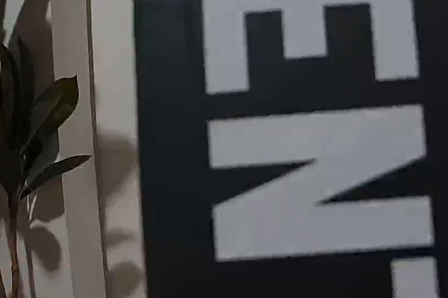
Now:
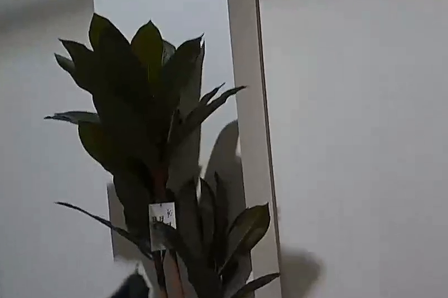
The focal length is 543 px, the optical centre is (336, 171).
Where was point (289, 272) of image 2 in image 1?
[106, 155]
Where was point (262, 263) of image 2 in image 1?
[72, 144]
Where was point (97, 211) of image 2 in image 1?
out of view
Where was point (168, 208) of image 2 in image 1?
out of view
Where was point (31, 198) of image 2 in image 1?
out of view
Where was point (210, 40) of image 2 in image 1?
out of view
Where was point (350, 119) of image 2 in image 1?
out of view
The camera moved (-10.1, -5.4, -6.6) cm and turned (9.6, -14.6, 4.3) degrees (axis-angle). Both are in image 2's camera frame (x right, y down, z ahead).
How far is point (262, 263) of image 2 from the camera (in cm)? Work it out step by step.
Same point in image 1: (72, 144)
Lens distortion: too large to triangulate
Estimated depth: about 164.5 cm
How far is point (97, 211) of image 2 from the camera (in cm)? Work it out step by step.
Same point in image 1: out of view, so can't triangulate
Estimated depth: about 195.1 cm
